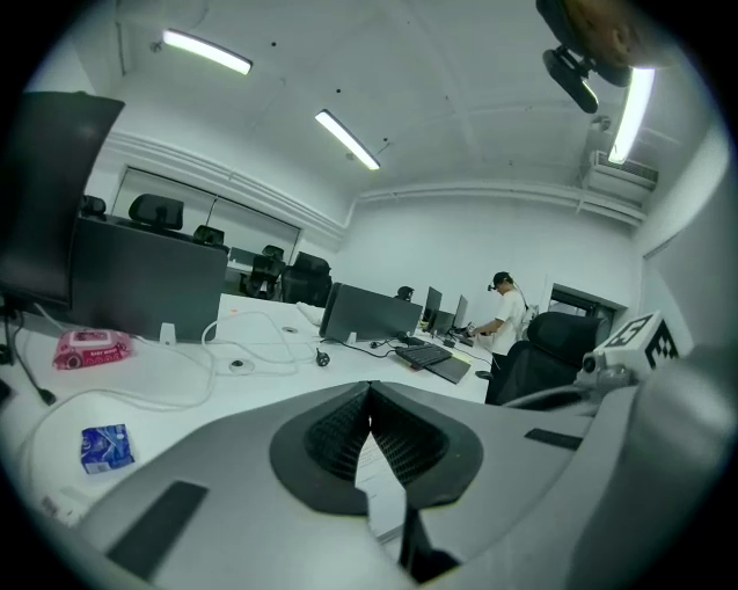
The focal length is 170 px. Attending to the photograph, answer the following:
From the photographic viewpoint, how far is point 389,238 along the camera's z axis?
3.198 meters

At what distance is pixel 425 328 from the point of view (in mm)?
1559

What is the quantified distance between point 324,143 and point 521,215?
3405 millimetres

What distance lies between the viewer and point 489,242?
2150 mm

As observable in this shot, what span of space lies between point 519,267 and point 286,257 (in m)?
4.096

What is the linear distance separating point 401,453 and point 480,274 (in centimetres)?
262.3

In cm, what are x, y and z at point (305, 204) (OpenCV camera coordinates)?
(-111.1, -158.6, 276.3)

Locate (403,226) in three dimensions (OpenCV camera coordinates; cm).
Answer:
(63.8, -125.7, 305.7)

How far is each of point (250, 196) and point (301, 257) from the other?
210.7 cm

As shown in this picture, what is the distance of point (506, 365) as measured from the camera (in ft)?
2.071

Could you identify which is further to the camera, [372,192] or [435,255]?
[372,192]

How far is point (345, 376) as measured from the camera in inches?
19.44

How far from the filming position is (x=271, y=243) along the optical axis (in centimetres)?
318.7

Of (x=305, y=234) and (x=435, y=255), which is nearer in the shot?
(x=435, y=255)

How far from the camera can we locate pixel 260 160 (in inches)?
80.56

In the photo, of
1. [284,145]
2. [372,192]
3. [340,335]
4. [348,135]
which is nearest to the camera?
[340,335]

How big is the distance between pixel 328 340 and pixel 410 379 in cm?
35.9

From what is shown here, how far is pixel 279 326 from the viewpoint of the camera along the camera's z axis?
27.54 inches

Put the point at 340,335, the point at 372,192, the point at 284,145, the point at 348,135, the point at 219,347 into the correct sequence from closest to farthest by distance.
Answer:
the point at 219,347 < the point at 340,335 < the point at 348,135 < the point at 284,145 < the point at 372,192

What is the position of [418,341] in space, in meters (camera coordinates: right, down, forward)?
(0.323, 0.301, 1.092)

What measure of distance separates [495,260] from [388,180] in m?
2.630

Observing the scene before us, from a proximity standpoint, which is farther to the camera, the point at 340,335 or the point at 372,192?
the point at 372,192

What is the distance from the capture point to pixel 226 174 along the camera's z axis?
182.1cm
